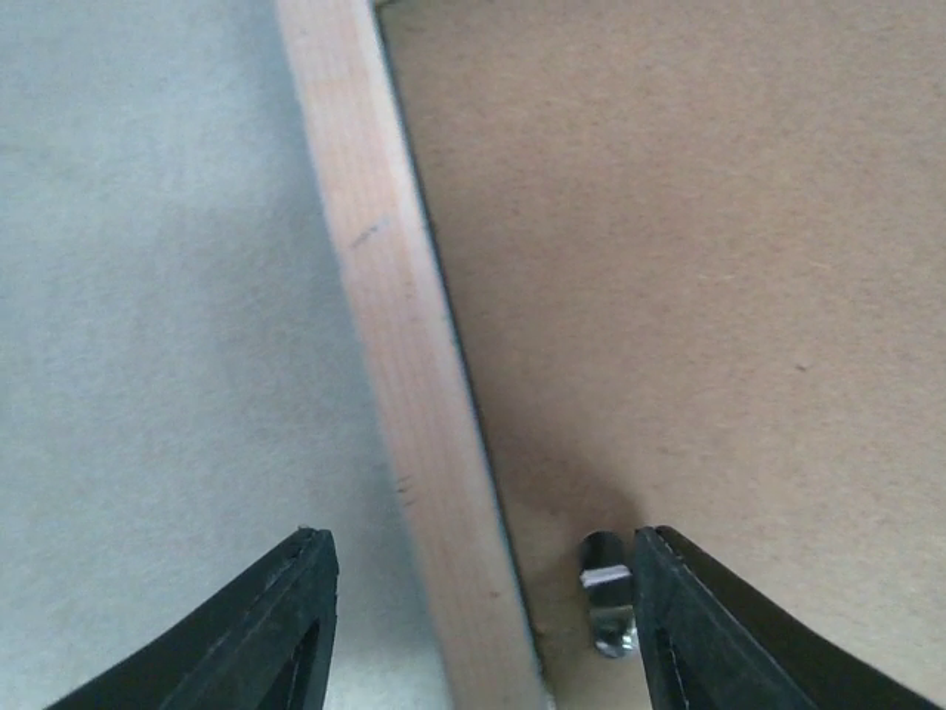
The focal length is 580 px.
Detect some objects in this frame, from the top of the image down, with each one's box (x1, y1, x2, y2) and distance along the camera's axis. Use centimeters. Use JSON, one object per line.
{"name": "wooden tray", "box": [279, 0, 946, 709], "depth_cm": 10.7}
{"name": "small metal pin", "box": [579, 531, 639, 658], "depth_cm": 9.8}

